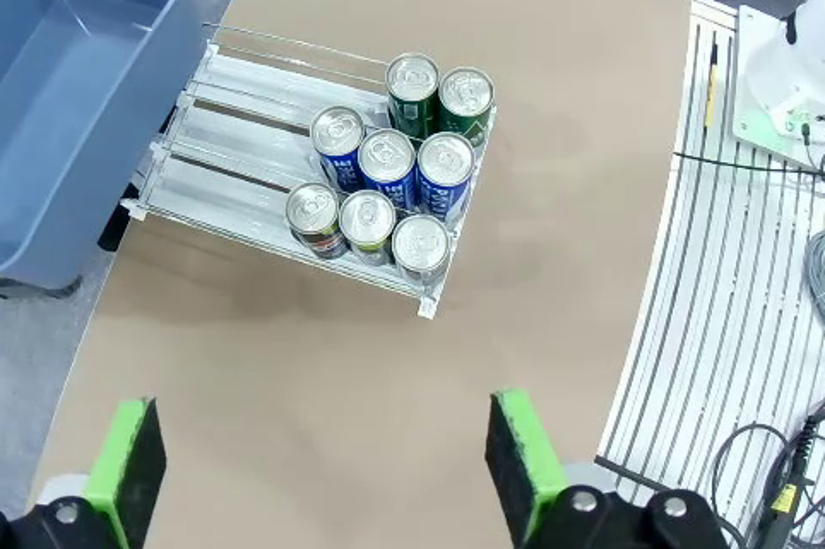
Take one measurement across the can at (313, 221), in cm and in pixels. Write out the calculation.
Actual size ≈ 4.6 cm
Endpoints: (290, 226), (338, 217)
Size in pixels = √((338 - 290)² + (226 - 217)²) = 49 px
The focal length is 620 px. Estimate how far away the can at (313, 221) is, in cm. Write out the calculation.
Distance from the camera = focal length · actual size / size in pixels = 620 · 4.6 / 49 = 58.2 cm
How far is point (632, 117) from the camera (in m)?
0.67
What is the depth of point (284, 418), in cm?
64.0
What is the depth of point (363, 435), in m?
0.62
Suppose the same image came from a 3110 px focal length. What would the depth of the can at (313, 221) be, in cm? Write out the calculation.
Distance from the camera = focal length · actual size / size in pixels = 3110 · 4.6 / 49 = 292.0 cm
